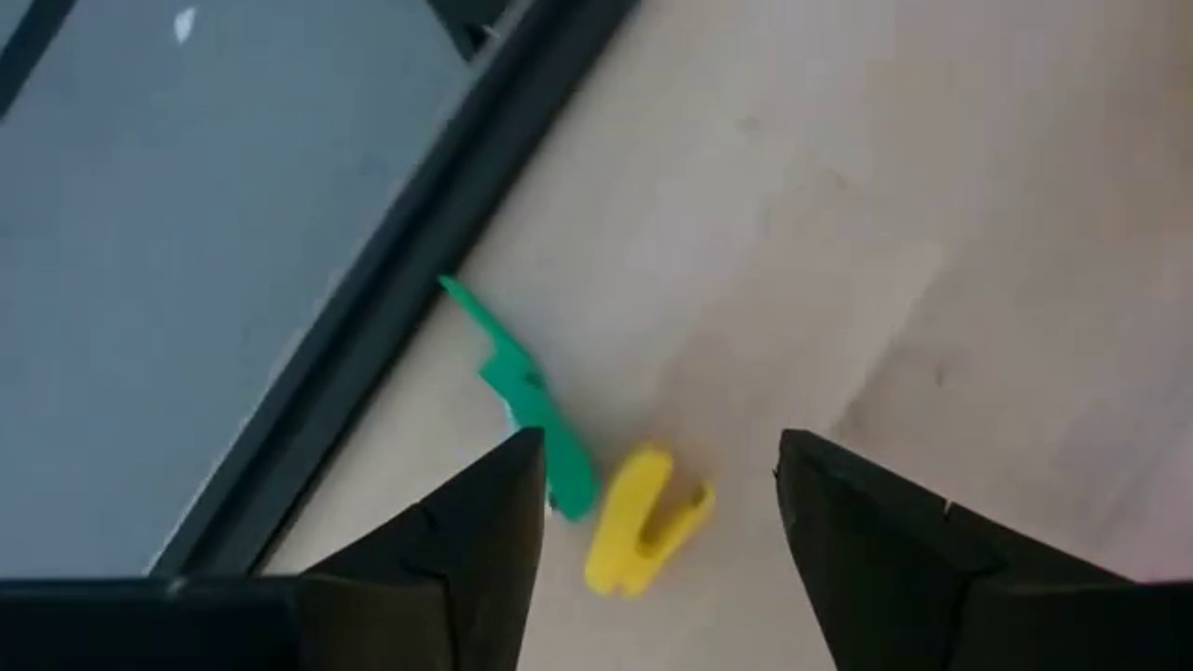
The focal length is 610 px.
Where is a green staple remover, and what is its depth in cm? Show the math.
Position in the image: (511, 373)
Opposite edges: (465, 287), (587, 512)
Apparent span = √((587 - 465)² + (512 - 287)²) = 256 px
Real span ≈ 6.8 cm
Depth = focal length × real span / apparent span = 610 × 6.8 / 256 = 16.2 cm
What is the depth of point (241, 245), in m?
0.18
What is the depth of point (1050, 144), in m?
0.16
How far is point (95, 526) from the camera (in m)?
0.18
